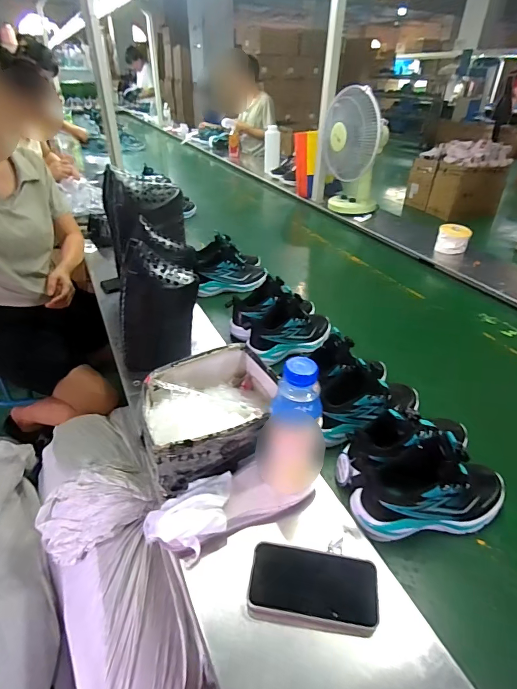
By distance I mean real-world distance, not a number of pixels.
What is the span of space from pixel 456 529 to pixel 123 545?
0.599 m

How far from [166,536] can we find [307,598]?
186 mm

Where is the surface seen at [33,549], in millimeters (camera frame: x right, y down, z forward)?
(-563, 513, 980)

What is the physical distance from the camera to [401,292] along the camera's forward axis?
1107mm

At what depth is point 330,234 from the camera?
156.8cm

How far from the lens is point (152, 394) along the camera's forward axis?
617mm

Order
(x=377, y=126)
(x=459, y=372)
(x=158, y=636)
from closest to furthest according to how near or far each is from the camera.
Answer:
(x=158, y=636) < (x=459, y=372) < (x=377, y=126)

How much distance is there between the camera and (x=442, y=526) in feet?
1.794

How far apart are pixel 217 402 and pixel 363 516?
0.267 m

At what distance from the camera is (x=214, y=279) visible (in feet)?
3.571

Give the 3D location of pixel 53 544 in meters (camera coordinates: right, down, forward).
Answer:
(-0.431, 0.423, 0.827)

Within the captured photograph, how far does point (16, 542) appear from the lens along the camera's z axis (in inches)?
39.43

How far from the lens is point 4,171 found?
1.074m

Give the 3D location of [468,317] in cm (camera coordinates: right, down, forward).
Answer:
(54.8, -7.0, 102.3)

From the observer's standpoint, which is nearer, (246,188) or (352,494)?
(352,494)

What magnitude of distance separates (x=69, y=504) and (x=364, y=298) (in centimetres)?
90.9

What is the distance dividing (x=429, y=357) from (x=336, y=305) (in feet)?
0.977

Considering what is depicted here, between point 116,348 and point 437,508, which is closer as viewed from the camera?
point 437,508

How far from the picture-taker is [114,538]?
775 mm

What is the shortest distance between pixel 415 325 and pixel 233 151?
197.0cm

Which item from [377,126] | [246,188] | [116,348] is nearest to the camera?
[116,348]

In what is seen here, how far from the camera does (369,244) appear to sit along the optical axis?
4.776ft

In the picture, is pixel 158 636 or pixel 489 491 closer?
pixel 489 491
